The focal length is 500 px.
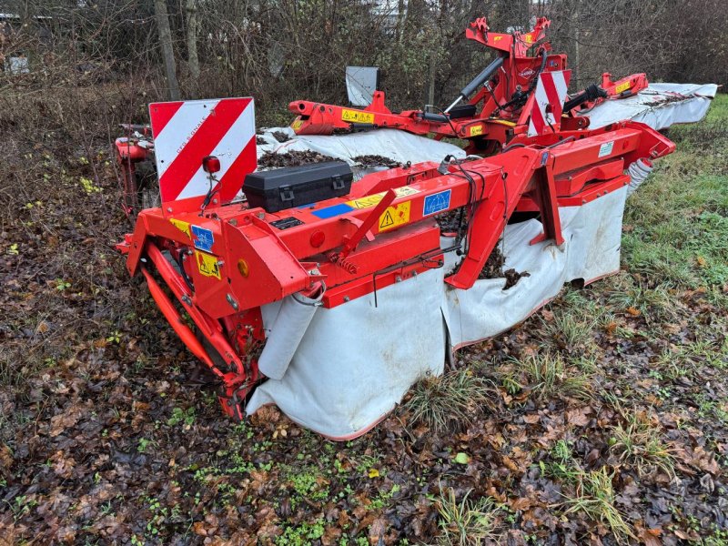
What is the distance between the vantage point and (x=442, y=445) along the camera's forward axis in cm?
272

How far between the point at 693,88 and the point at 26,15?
1051cm

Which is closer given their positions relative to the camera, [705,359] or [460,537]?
[460,537]

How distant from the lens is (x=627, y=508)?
2.38 meters

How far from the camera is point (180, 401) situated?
9.79ft

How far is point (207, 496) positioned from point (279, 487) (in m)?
0.35

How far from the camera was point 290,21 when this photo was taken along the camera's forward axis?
8.45 m

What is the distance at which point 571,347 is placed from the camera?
11.5ft

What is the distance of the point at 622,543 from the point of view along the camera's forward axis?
2.22m

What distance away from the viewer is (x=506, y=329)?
3613mm

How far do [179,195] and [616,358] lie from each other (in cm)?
305

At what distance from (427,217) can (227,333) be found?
129 centimetres

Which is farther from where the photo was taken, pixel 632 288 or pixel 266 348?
pixel 632 288

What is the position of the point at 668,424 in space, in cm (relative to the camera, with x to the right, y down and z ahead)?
(177, 88, 288)

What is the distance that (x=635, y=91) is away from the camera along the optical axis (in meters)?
7.80

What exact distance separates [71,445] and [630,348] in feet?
11.9

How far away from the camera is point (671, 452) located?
105 inches

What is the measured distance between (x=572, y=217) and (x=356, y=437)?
246cm

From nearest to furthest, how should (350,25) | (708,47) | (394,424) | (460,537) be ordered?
(460,537), (394,424), (350,25), (708,47)

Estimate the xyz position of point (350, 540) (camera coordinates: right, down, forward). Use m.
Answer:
(-0.06, 1.21, 2.25)

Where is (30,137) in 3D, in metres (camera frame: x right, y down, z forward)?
(-3.65, -1.48, 5.43)

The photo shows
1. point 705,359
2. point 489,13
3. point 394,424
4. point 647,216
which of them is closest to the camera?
point 394,424
